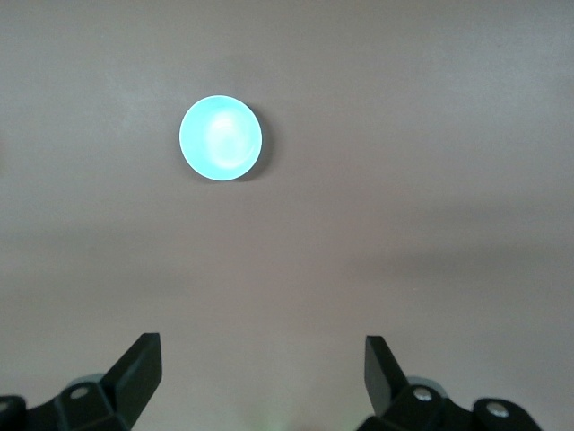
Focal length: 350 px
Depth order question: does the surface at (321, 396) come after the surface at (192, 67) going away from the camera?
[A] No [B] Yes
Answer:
B
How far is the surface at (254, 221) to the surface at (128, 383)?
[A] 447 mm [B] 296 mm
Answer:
A
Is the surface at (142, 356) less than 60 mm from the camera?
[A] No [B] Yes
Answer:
A
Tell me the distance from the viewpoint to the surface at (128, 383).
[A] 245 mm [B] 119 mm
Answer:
B
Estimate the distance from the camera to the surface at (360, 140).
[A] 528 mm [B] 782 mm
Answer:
A
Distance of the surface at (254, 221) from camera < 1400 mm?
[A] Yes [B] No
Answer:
A
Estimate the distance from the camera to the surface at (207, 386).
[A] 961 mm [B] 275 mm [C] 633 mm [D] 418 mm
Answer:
C
